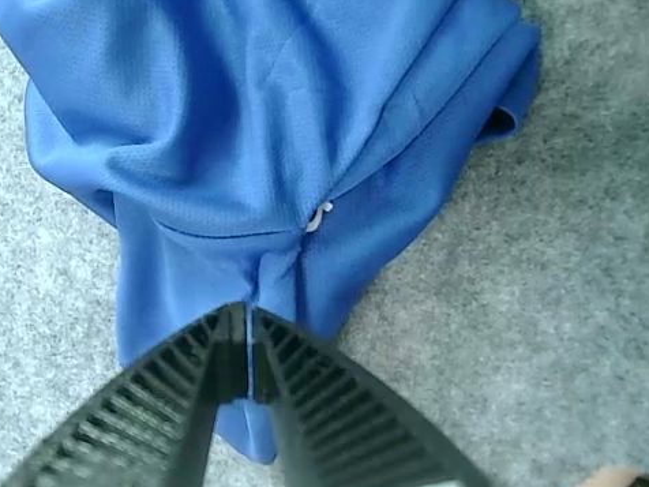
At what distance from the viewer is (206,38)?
0.619 ft

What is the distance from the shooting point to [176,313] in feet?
0.716

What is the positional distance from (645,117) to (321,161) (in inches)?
3.89

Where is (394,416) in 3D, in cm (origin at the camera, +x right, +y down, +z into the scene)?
(1.0, 2.5, 9.1)

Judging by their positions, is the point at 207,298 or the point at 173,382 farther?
the point at 207,298

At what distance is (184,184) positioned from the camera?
6.89 inches

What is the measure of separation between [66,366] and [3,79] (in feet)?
0.428

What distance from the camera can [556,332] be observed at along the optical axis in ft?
0.669

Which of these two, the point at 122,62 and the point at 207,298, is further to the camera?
the point at 207,298

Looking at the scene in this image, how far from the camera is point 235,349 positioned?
0.394ft

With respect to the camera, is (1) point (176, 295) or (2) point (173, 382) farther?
(1) point (176, 295)

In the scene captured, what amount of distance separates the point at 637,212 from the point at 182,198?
0.449 ft

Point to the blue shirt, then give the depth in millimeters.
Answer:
(259, 93), 183 millimeters

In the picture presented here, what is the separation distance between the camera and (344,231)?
18.7cm

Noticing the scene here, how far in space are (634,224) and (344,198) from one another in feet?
0.291

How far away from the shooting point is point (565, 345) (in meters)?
0.203

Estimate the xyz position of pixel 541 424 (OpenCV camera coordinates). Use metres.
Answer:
(0.070, 0.058, 0.207)

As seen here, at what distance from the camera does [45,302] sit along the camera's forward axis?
0.883 feet
